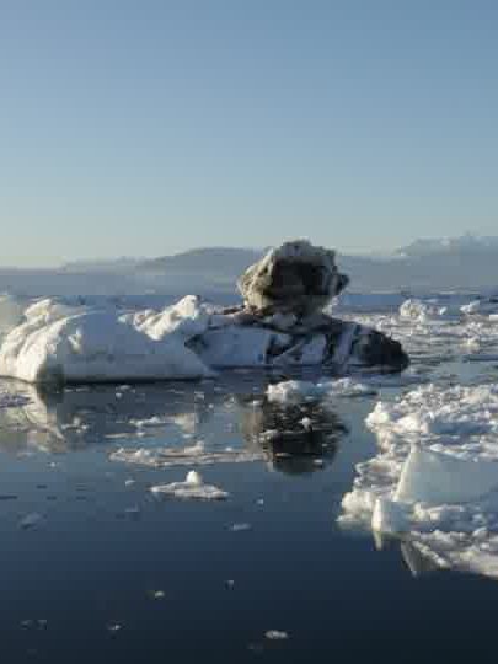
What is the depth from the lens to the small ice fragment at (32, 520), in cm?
640.6
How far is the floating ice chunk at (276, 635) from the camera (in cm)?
443.4
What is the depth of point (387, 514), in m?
6.09
